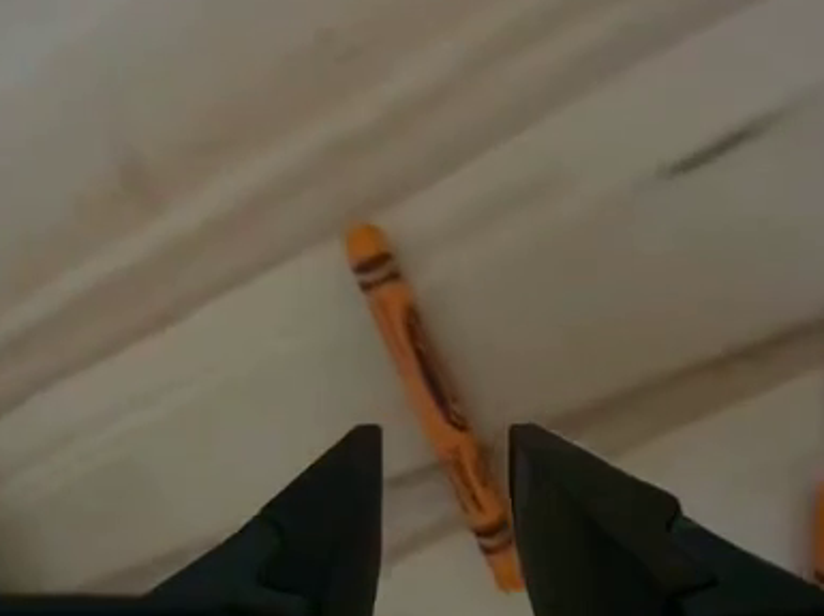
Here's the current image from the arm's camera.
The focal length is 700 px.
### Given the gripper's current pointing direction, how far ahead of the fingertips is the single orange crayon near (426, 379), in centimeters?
Estimated 4.2 centimeters.

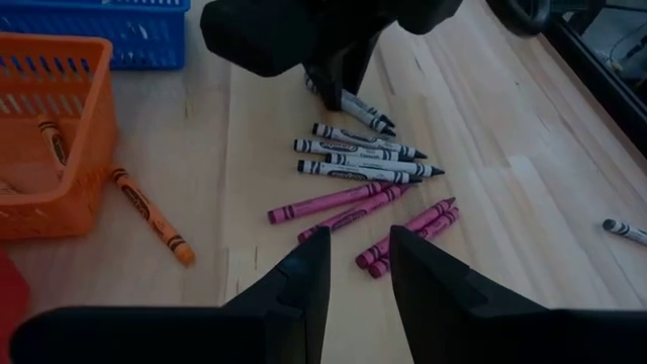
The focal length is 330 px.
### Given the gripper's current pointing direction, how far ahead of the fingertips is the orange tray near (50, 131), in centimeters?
Estimated 10.8 centimeters.

